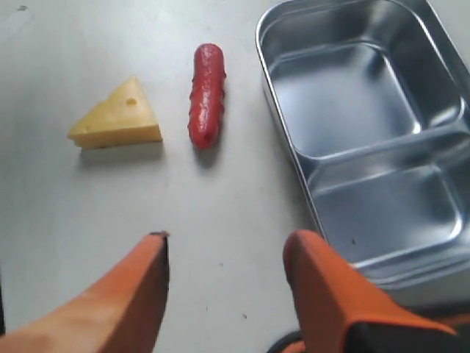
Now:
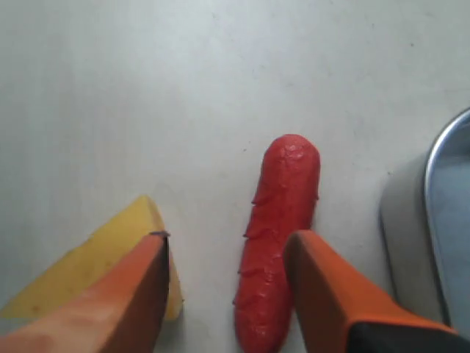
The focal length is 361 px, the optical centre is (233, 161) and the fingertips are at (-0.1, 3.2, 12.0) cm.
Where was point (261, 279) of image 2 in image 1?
[199, 109]
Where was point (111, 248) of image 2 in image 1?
[123, 104]
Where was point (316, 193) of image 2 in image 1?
[223, 71]
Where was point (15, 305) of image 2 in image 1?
[76, 128]
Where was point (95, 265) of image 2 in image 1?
[116, 111]
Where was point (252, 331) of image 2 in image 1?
[197, 129]
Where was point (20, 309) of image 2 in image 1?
[78, 128]
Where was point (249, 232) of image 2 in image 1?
[192, 95]
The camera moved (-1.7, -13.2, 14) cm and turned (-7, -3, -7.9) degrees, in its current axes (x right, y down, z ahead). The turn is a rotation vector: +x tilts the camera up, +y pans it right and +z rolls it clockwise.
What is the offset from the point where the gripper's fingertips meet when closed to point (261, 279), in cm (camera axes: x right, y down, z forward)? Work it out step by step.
Match in image 1: (199, 109)
Lens distortion: small
With the camera's turn undone = (199, 109) rotated by (7, 3, 7.9) degrees = (228, 60)
Shift in y = 60 − 279 = -219 px
Pixels from centre = 60 − 161 = -101 px
Depth = (focal length × move down − pixels from centre × move ahead) ÷ shift = (361 × (-13.2) − (-101) × 14) ÷ (-219) = (-4765.2 − (-1414)) ÷ (-219) = -3351.2 ÷ (-219) = 15.3 cm
Right of the camera = (x − centre x) × depth ÷ focal length = (261 − 233) × 15.3 ÷ 361 = 1.2 cm
Down from the camera = (y − centre y) × depth ÷ focal length = (279 − 161) × 15.3 ÷ 361 = 5.0 cm
From the fingertips = (right, down, depth) − fingertips = (1.2, 5.0, 15.3) − (-0.1, 3.2, 12.0) = (1.3, 1.8, 3.3) cm
Between the fingers? no
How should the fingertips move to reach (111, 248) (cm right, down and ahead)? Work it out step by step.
Match in image 1: (123, 104)
Lens distortion: small
With the camera's turn undone = (123, 104) rotated by (7, 3, 7.9) degrees = (152, 45)
Shift in y = 45 − 248 = -203 px
Pixels from centre = 45 − 161 = -116 px
Depth = (focal length × move down − pixels from centre × move ahead) ÷ shift = (361 × (-13.2) − (-116) × 14) ÷ (-203) = (-4765.2 − (-1624)) ÷ (-203) = -3141.2 ÷ (-203) = 15.5 cm
Right of the camera = (x − centre x) × depth ÷ focal length = (111 − 233) × 15.5 ÷ 361 = -5.2 cm
Down from the camera = (y − centre y) × depth ÷ focal length = (248 − 161) × 15.5 ÷ 361 = 3.7 cm
From the fingertips = (right, down, depth) − fingertips = (-5.2, 3.7, 15.5) − (-0.1, 3.2, 12.0) = (-5.1, 0.5, 3.5) cm
Between the fingers? no
